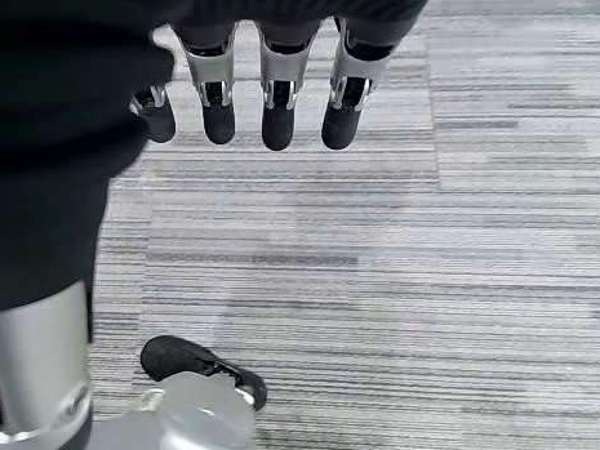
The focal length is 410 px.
Work out how far the spot at <450, 361> is from the camera's viewpoint. I need it in mm. -> 576 millimetres
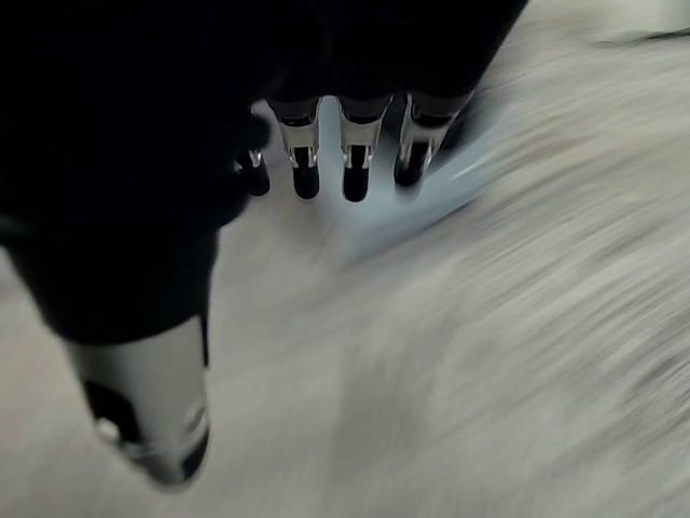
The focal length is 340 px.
Work out how far the spot at <284, 473> is from the camera's viewpoint. I need it in mm. -> 564 millimetres
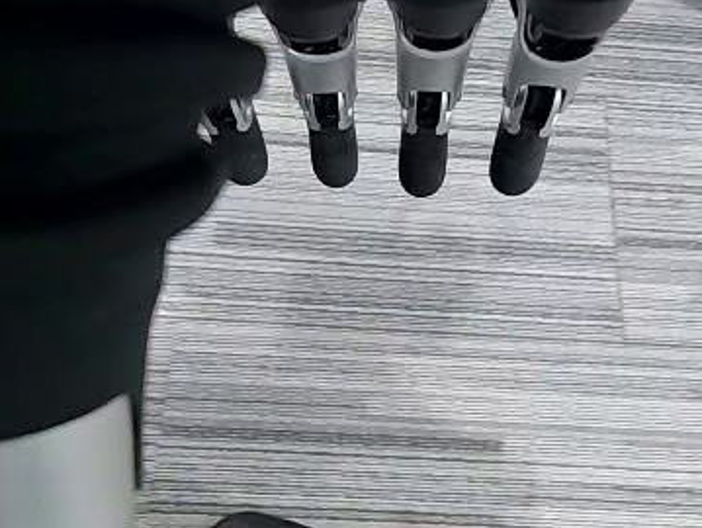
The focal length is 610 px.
Work out how far the spot at <544, 114> is from the camera's viewpoint. I need it in mm. -> 154 millimetres
